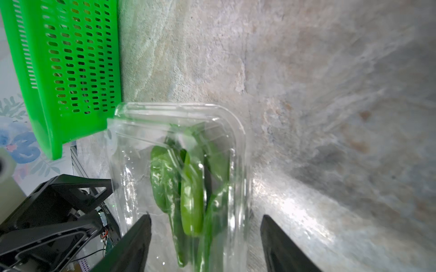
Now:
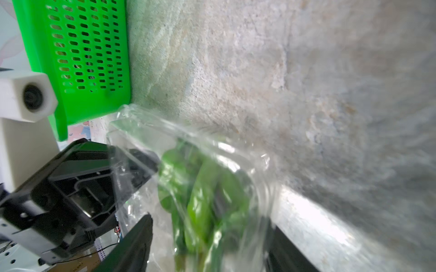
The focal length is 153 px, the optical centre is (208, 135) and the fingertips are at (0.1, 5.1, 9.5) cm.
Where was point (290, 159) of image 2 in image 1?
[252, 148]
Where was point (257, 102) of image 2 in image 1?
[226, 103]
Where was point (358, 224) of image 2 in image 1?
[300, 194]
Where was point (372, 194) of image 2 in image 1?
[307, 169]
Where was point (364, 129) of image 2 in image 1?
[298, 120]
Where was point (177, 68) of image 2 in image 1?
[161, 76]
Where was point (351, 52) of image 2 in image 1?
[285, 65]
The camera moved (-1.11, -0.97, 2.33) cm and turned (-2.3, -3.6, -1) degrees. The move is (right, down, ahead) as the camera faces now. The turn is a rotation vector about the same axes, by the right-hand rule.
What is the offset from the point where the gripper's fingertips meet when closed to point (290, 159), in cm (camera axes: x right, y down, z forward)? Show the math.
Match in image 1: (252, 148)
Lens distortion: small
With the camera's turn undone = (252, 148) rotated by (2.3, 3.6, 1) degrees = (262, 143)
Disparity in x = 262 - 290 = -28 px
Pixels from centre = 262 - 208 = 54 px
Depth = (focal length · move right - pixels from centre · move ahead) / disparity = (153 · (-1.11) - 54 · 2.33) / (-28) = (-169.83 - 125.82) / (-28) = -295.65 / (-28) = 10.6 cm
Right of the camera ≈ 5.7 cm
Down from the camera ≈ 1.5 cm
From the fingertips = (right, down, depth) - fingertips = (5.7, 1.5, 10.6) - (0.1, 5.1, 9.5) = (5.6, -3.6, 1.1) cm
Between the fingers? no
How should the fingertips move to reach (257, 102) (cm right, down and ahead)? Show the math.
Match in image 1: (226, 103)
Lens distortion: small
With the camera's turn undone = (226, 103) rotated by (2.3, 3.6, 1) degrees = (237, 97)
Disparity in x = 237 - 257 = -20 px
Pixels from centre = 237 - 208 = 29 px
Depth = (focal length · move right - pixels from centre · move ahead) / disparity = (153 · (-1.11) - 29 · 2.33) / (-20) = (-169.83 - 67.57) / (-20) = -237.4 / (-20) = 11.9 cm
Right of the camera ≈ 3.8 cm
Down from the camera ≈ -2.4 cm
From the fingertips = (right, down, depth) - fingertips = (3.8, -2.4, 11.9) - (0.1, 5.1, 9.5) = (3.7, -7.5, 2.4) cm
Between the fingers? no
